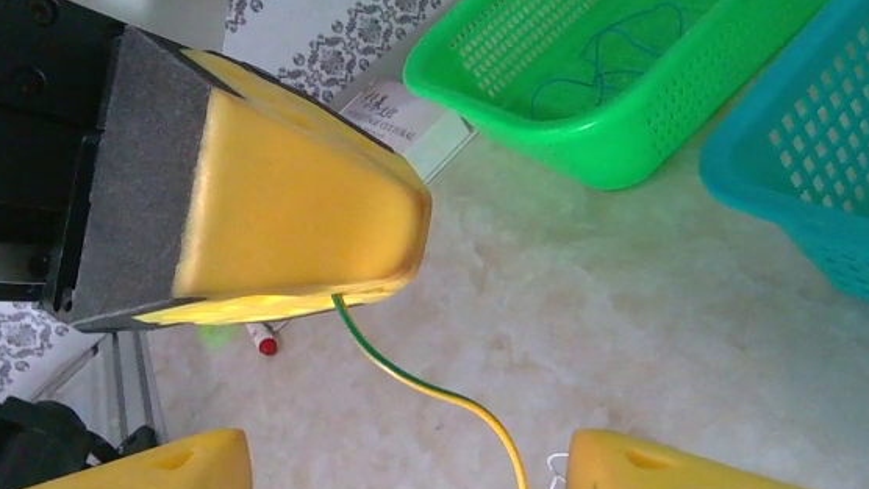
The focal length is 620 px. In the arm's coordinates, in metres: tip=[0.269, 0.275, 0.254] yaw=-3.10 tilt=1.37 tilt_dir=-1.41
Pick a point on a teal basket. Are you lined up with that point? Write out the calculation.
Teal basket: pixel (807, 155)
Where the gripper would land if lowered vertically: below the image
Offset right in the image ≈ 0.132 m
Offset up in the image ≈ 0.205 m
Image right, in the arm's axes = (cos(yaw), sin(yaw)) = (cos(-3.10), sin(-3.10)) = (-0.999, -0.042)
Image up, in the arm's axes = (-sin(yaw), cos(yaw)) = (0.042, -0.999)
Move = offset right * image right + offset up * image up = 0.132 * (-0.999, -0.042) + 0.205 * (0.042, -0.999) = (-0.123, -0.210) m
New position = tip + move = (0.269, 0.275) + (-0.123, -0.210) = (0.146, 0.065) m
Distance to move = sqrt((-0.123)^2 + (-0.210)^2) = 0.243 m
Lined up (within 0.02 m)? 0.243 >= 0.02, so no
